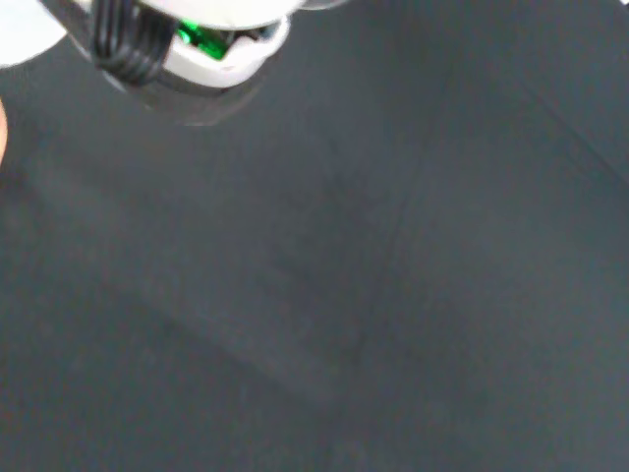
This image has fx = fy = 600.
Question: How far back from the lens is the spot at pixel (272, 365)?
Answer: 35.3 centimetres.

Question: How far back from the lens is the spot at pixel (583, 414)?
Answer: 50.3 centimetres.

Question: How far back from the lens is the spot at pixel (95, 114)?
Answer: 33.9 centimetres.

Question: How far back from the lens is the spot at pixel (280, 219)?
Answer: 39.0 centimetres.

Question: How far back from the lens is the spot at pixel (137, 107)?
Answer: 35.5 centimetres.

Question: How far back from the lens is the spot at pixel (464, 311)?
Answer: 46.1 centimetres.

